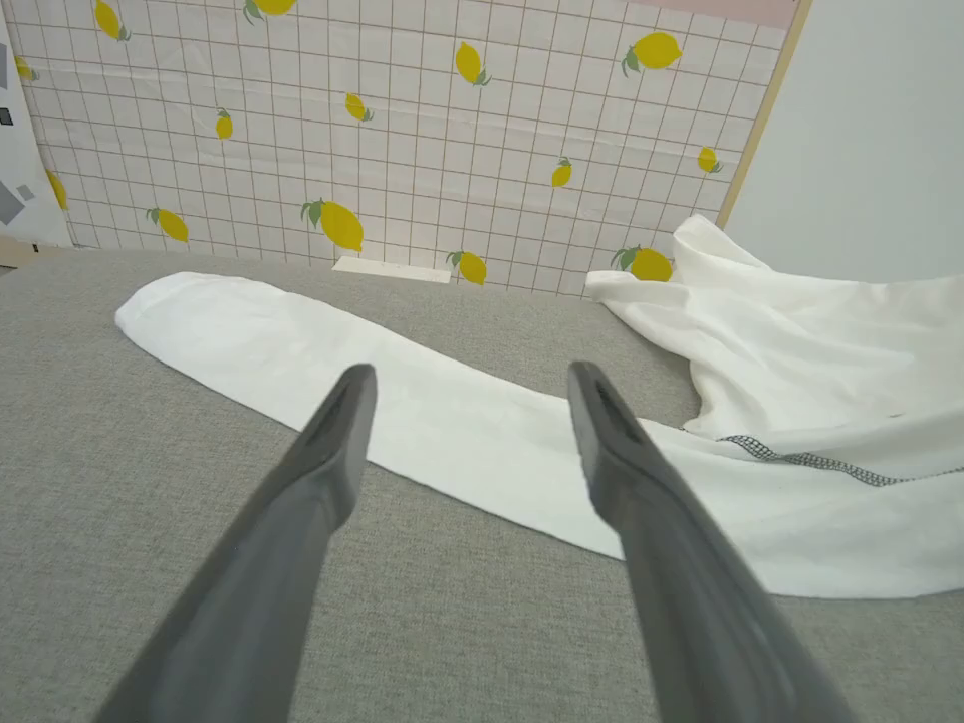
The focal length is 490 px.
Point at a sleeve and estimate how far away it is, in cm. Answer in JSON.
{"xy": [416, 403], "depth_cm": 28.0}
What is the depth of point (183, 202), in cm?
94.7
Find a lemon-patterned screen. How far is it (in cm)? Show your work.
Location: (416, 132)
Opposite edges: (38, 147), (745, 147)
Apparent span = 745 - 38 = 707 px
Real span: about 127.4 cm
Distance = focal length * real span / apparent span = 490 * 127.4 / 707 = 88.3 cm
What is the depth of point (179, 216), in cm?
96.5
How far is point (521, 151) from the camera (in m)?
0.84
